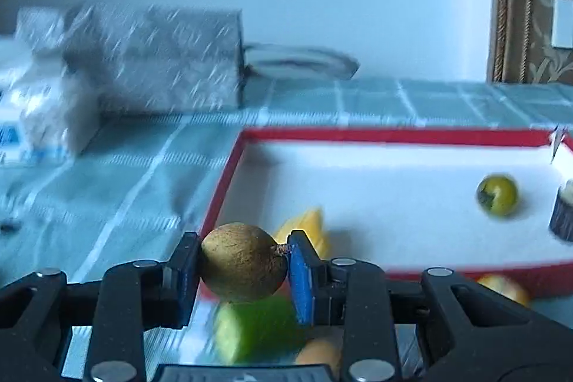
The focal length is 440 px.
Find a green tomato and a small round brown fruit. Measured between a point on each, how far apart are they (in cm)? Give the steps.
Green tomato: at (499, 195), depth: about 28.5 cm
Small round brown fruit: at (243, 266), depth: about 13.0 cm
Gap across the image: about 18.8 cm
Depth gap = 28.5 - 13.0 = 15.5 cm
Straight-line distance = sqrt(gap across the image^2 + depth gap^2) = sqrt(18.8^2 + 15.5^2) = 24.4 cm
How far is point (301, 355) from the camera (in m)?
0.185
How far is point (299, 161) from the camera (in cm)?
39.5
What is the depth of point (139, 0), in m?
0.797
